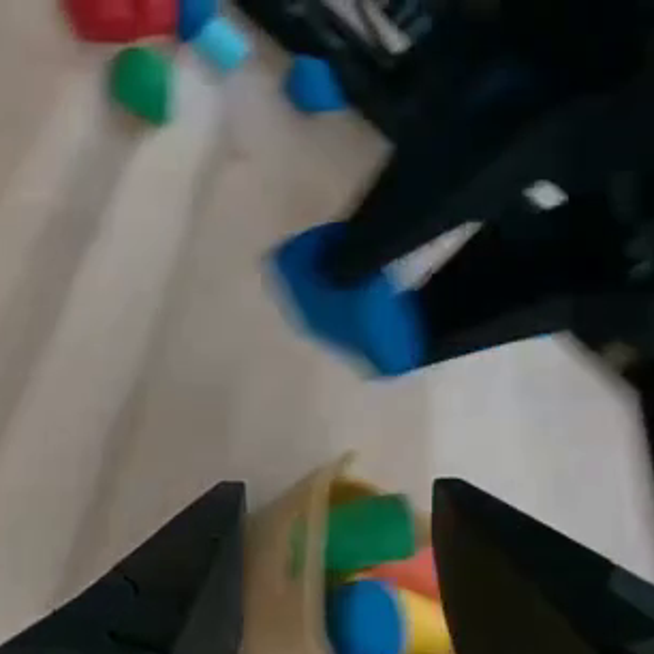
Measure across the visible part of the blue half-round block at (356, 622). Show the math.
Physical span ≈ 2.8 cm
Opposite edges: (327, 624), (399, 620)
Span in the image = √((399 - 327)² + (624 - 620)²) = 72 px
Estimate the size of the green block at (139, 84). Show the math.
Physical span ≈ 3.8 cm
Opposite edges: (138, 115), (142, 47)
Span in the image = √((142 - 138)² + (115 - 47)²) = 68 px
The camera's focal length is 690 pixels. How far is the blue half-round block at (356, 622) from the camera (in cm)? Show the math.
Distance = focal length · physical span / span in the image = 690 · 2.8 / 72 = 26.8 cm
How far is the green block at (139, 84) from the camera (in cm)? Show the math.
Distance = focal length · physical span / span in the image = 690 · 3.8 / 68 = 38.6 cm
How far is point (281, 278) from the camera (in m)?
0.17
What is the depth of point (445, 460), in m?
0.44
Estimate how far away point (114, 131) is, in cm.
36.5
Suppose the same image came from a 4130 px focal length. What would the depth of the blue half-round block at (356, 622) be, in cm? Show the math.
Distance = focal length · physical span / span in the image = 4130 · 2.8 / 72 = 160.6 cm
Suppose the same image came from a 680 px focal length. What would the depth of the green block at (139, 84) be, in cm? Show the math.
Distance = focal length · physical span / span in the image = 680 · 3.8 / 68 = 38.0 cm
